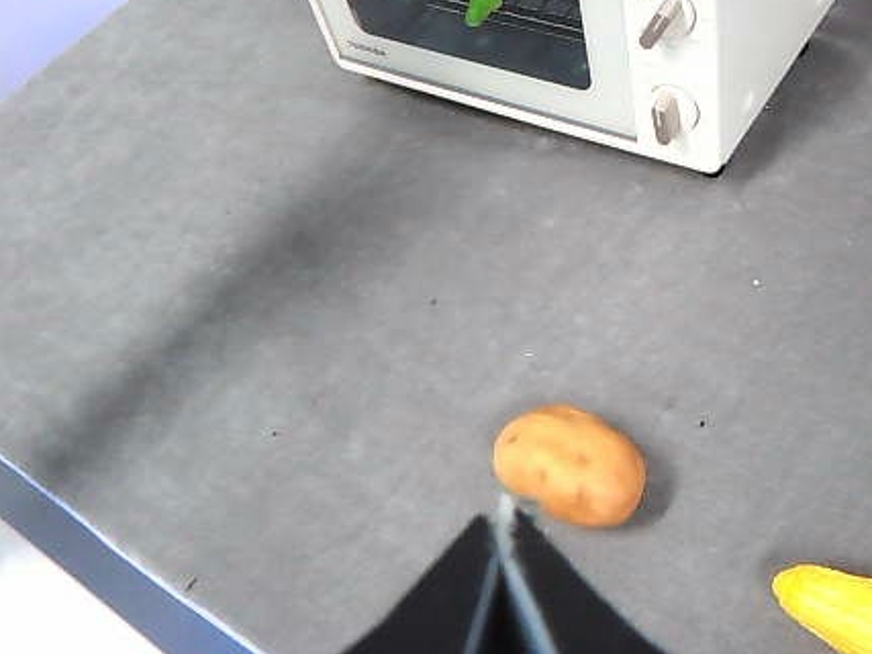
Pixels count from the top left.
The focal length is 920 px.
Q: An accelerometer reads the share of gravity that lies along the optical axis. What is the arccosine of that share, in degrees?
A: 39
